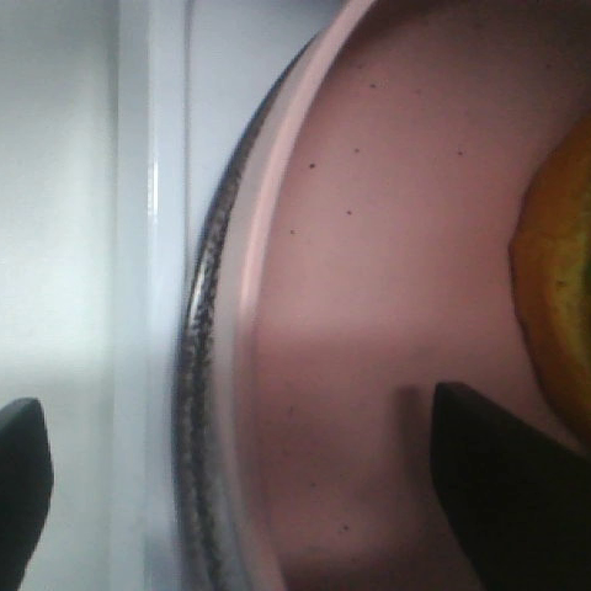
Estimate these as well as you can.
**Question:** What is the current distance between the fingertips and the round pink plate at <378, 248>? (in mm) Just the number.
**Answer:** 54

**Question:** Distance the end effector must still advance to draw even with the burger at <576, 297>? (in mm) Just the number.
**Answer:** 23

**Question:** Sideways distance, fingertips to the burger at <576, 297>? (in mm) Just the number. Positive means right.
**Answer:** 76

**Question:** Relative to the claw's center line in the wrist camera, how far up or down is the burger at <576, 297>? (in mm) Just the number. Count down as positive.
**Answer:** -18

